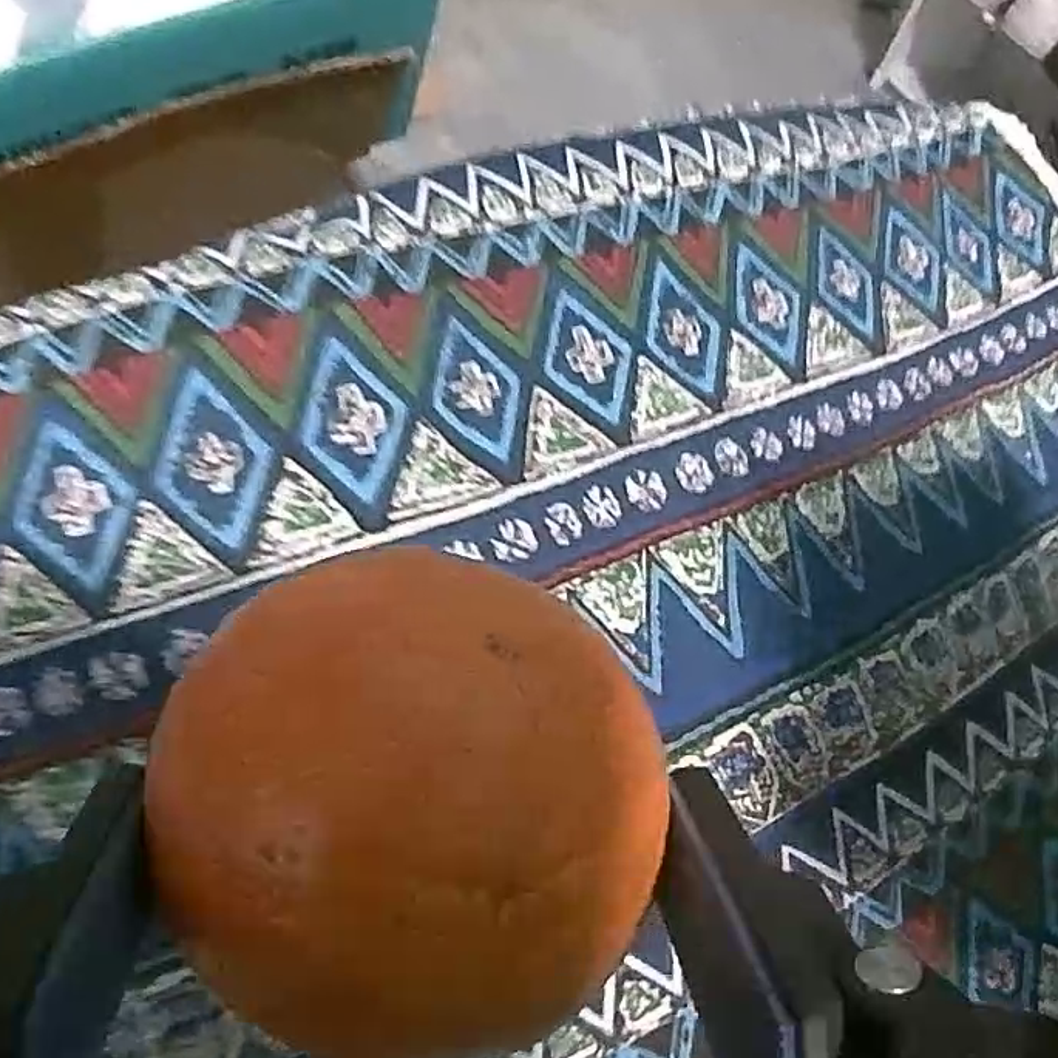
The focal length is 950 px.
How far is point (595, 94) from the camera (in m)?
0.90
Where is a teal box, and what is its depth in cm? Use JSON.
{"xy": [84, 67], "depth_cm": 32.4}
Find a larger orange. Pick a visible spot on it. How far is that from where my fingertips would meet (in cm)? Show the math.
Where the fingertips would meet: pixel (398, 782), depth ≈ 13.1 cm
Larger orange: pixel (408, 808), depth ≈ 8.6 cm
Ahead = object depth - fingertip depth = 8.6 - 13.1 = -4.5 cm
Right of the fingertips ≈ 0.1 cm
Down from the fingertips ≈ -0.9 cm
Straight-line distance = √(ahead² + right² + down²) = √((-4.5)² + 0.1² + (-0.9)²) = 4.6 cm
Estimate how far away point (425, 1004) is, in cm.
8.6
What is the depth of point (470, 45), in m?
0.91
